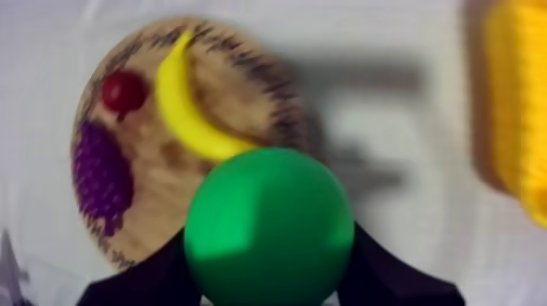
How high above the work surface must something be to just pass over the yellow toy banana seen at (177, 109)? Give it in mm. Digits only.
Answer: 36
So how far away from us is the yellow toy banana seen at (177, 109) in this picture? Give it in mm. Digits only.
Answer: 272
